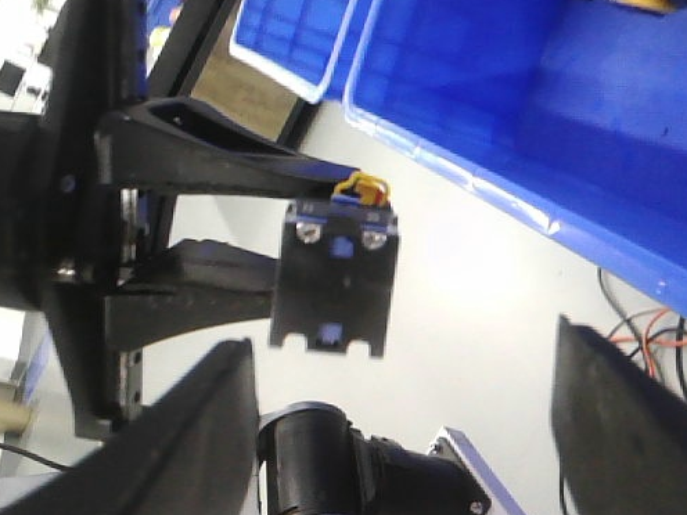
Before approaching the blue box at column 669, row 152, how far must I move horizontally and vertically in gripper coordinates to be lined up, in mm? right 177 mm, then down 60 mm
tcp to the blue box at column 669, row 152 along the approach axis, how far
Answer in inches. approximately 13.2 in
